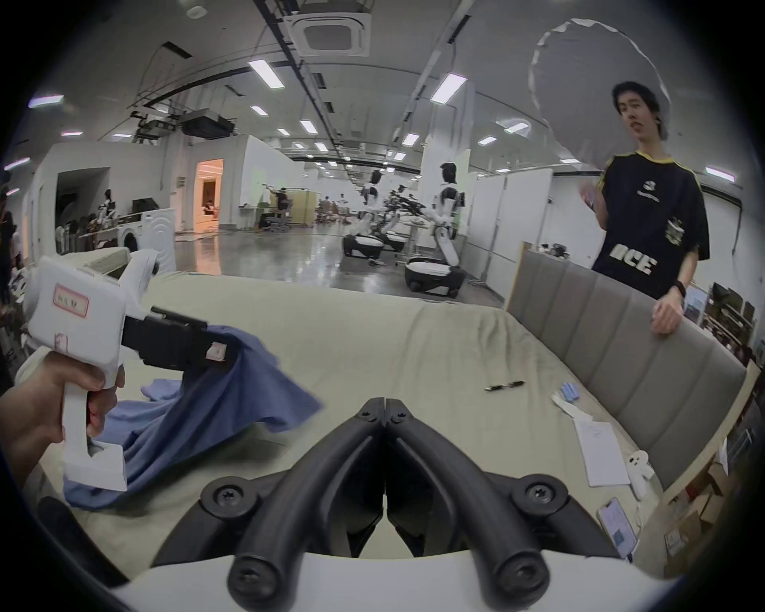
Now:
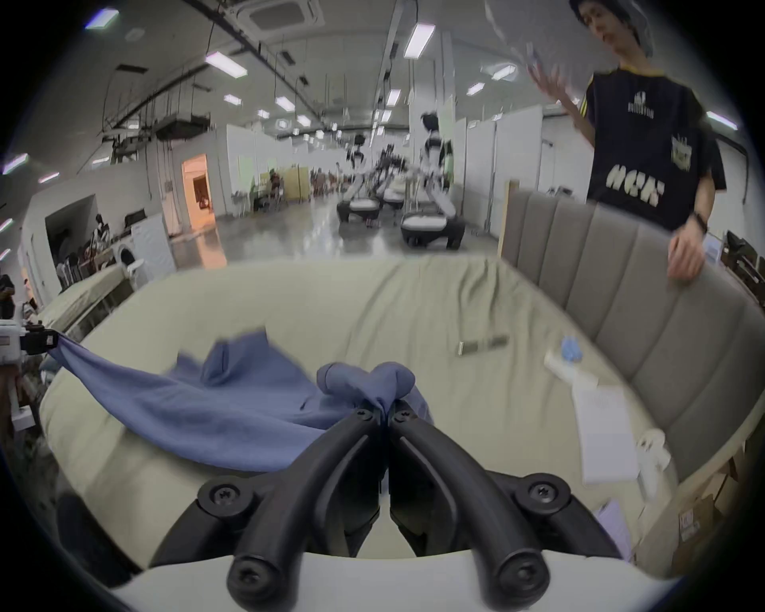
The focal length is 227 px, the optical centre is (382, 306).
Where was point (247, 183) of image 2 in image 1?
[256, 197]
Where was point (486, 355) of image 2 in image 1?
[508, 392]
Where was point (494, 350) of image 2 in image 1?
[514, 388]
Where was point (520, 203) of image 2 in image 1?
[533, 265]
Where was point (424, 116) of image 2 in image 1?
[445, 165]
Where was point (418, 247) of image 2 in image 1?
[420, 292]
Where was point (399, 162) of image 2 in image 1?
[413, 206]
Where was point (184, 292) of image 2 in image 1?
[202, 296]
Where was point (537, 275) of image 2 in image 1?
[540, 330]
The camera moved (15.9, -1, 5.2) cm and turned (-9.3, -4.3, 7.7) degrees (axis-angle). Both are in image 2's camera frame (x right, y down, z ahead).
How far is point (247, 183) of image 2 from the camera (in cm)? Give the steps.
Match in image 1: (256, 197)
Lens distortion: too large to triangulate
Estimated depth ~ 582.3 cm
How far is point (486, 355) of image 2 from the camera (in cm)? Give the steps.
Match in image 1: (508, 392)
Lens distortion: too large to triangulate
Estimated depth ~ 43.8 cm
